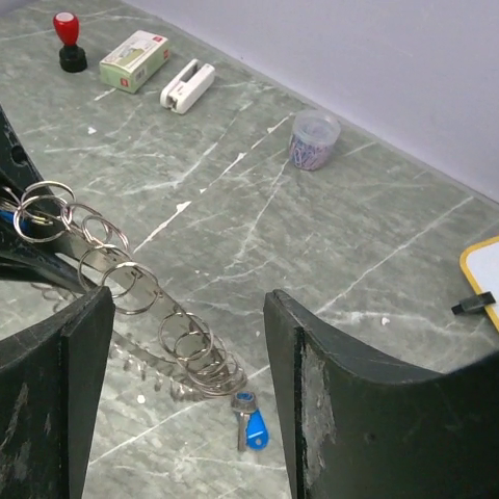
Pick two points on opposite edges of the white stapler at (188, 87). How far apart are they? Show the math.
Physical span ≈ 4.3 cm
Opposite edges: (176, 76), (198, 96)
Span in the image = √((198 − 176)² + (96 − 76)²) = 30 px
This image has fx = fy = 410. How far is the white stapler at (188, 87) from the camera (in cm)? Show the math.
Depth = focal length × physical span / span in the image = 410 × 4.3 / 30 = 58.8 cm
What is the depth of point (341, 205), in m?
0.522
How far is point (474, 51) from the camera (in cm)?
47.4
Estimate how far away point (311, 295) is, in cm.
44.7
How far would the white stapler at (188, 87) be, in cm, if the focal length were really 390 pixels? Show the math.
Depth = focal length × physical span / span in the image = 390 × 4.3 / 30 = 55.9 cm
